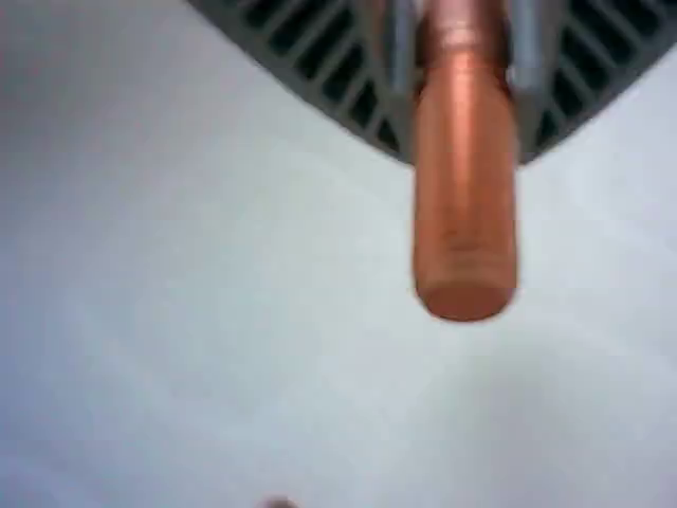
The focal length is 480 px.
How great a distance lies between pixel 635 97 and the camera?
0.528 ft

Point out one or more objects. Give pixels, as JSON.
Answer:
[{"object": "copper bolt", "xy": [467, 213]}]
